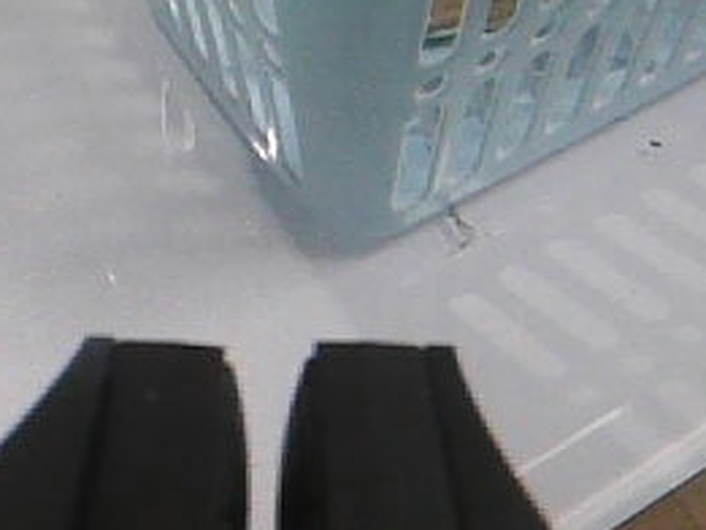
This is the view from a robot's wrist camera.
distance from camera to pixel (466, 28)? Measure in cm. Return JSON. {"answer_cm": 33.5}
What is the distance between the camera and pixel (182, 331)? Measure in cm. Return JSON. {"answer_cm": 41.8}
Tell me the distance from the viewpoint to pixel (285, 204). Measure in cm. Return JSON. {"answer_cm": 44.3}
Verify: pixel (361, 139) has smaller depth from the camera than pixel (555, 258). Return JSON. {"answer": true}
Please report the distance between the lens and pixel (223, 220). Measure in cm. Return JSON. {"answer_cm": 43.9}
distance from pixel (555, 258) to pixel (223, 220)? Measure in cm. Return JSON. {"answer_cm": 10.9}
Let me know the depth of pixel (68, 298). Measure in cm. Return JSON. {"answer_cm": 42.3}
